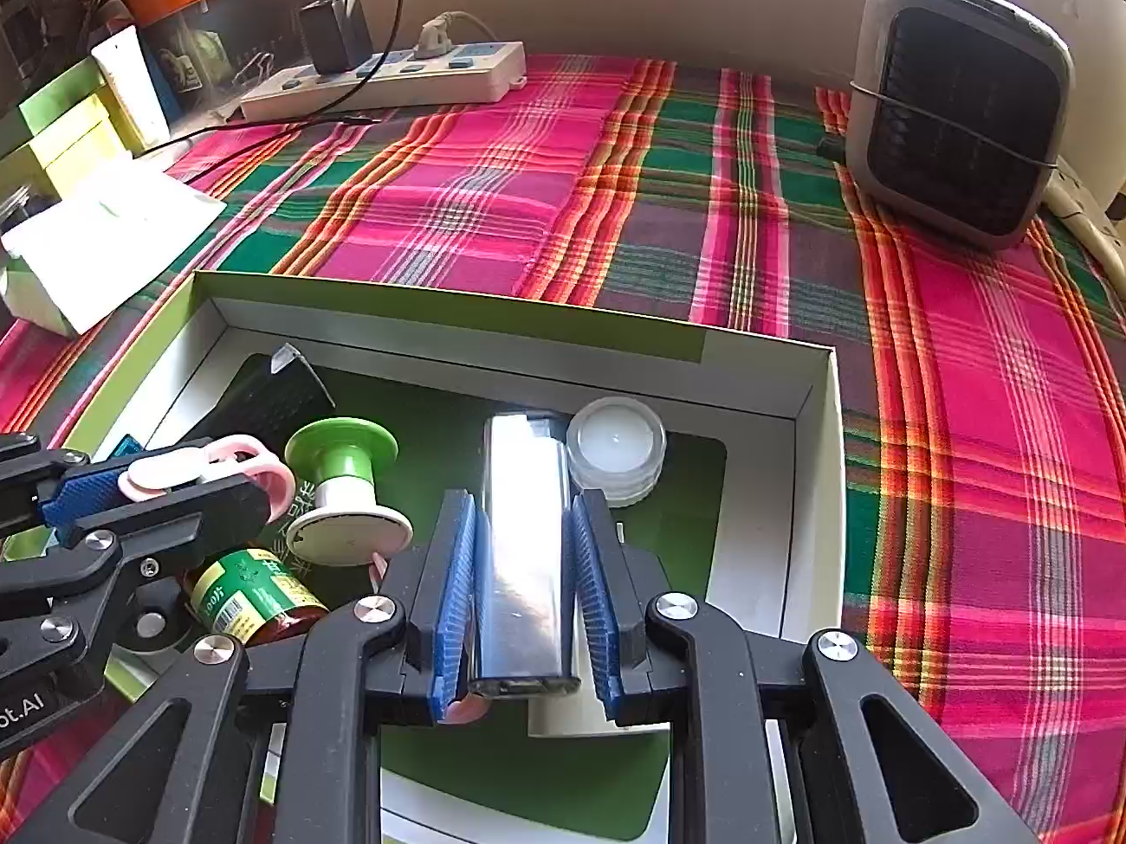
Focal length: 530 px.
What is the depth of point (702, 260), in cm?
21.4
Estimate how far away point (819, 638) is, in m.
0.066
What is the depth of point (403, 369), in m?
0.190
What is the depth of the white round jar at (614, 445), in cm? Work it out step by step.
Physical span ≈ 2.9 cm
Edge pixels: (573, 416), (658, 477)
Span in the image = √((658 − 573)² + (477 − 416)²) = 105 px
Distance from the camera = focal length × physical span ÷ span in the image = 530 × 2.9 ÷ 105 = 14.6 cm
